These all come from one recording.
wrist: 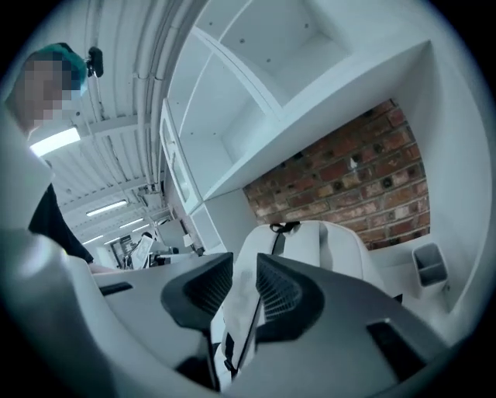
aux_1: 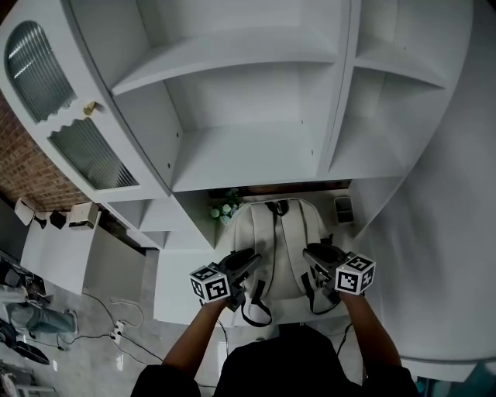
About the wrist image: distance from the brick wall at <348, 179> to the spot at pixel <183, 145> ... 0.687 metres
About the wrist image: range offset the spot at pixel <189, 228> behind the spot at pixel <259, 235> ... 1.881 metres
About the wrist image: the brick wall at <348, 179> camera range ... 0.333 metres
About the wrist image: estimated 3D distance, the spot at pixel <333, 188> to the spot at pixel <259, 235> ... 0.333 metres
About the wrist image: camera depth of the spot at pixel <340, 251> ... 0.156 metres
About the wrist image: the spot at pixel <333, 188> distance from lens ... 0.381 metres
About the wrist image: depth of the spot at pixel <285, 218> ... 0.575 metres
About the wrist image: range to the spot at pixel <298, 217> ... 0.524 metres
